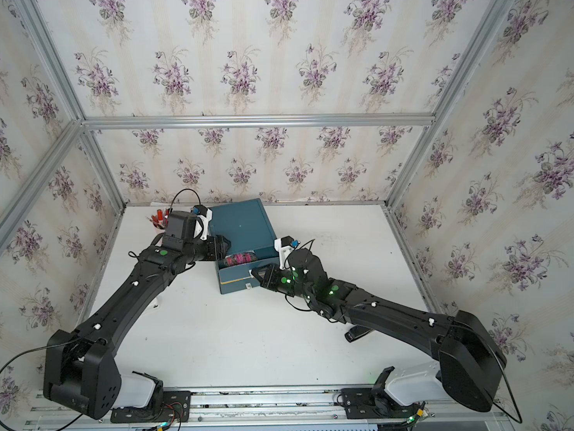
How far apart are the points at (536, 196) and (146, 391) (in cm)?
100.2
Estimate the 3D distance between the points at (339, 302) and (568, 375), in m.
0.525
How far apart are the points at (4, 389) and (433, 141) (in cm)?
145.5
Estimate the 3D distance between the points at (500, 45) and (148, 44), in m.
0.956
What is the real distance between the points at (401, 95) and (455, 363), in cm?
84.5
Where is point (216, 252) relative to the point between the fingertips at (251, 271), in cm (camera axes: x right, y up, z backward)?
-9.0, 5.9, 7.6
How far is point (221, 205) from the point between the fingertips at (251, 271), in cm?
24.1
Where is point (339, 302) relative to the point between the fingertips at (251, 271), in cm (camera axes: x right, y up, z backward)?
17.6, -3.3, 21.5
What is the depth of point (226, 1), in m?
0.747
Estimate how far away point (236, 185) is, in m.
1.203
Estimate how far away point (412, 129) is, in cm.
101.6
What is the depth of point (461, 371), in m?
0.413
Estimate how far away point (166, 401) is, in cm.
74.5
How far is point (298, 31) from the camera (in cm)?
79.7
